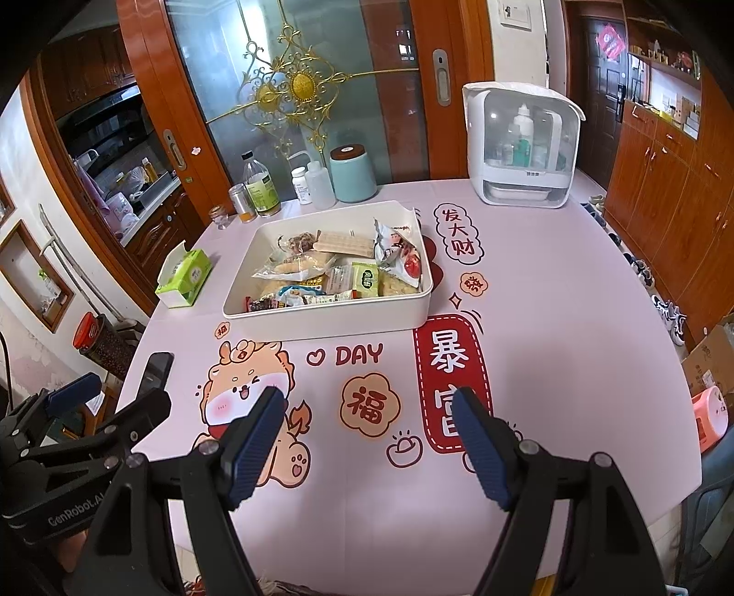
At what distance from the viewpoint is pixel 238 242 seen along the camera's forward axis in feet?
2.186

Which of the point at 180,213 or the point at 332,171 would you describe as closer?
the point at 332,171

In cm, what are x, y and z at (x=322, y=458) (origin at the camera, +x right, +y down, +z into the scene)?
(-5.7, 18.0, 31.7)

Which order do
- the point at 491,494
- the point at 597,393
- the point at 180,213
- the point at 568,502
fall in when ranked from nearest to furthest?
the point at 491,494 < the point at 568,502 < the point at 597,393 < the point at 180,213

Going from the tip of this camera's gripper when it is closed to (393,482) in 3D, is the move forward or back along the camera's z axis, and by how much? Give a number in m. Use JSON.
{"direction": "forward", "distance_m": 0.158}

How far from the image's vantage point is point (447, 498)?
264 mm

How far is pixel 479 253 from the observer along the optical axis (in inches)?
19.35

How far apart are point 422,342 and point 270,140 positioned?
26.99 inches

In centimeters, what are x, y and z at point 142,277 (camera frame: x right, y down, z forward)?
(-114.7, -19.4, 107.9)

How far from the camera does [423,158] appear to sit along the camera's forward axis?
0.689 meters

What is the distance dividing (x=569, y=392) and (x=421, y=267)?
11.52 inches

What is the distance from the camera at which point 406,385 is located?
1.192 feet

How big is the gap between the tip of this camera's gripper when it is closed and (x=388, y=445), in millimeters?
225

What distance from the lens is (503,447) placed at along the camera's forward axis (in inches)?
2.95

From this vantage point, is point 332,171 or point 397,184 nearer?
point 332,171

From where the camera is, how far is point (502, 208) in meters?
0.574

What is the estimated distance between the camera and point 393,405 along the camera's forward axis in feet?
1.143

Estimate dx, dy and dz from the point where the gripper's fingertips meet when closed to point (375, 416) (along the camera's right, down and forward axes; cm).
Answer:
(0.9, 9.3, 21.4)

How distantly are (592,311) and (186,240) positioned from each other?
1.984 meters

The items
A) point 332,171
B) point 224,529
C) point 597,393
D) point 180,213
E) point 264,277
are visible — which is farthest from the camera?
point 180,213

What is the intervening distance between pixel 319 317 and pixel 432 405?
0.191 meters

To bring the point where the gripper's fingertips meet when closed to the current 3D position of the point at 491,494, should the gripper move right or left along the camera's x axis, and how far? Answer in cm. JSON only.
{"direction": "right", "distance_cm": 3.8}

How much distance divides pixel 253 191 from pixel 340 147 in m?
0.253

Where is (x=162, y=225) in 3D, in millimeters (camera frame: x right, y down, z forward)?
(-1218, -536, 1269)

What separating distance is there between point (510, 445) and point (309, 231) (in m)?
0.534

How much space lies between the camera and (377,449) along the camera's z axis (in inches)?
12.42

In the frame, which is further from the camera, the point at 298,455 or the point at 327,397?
the point at 327,397
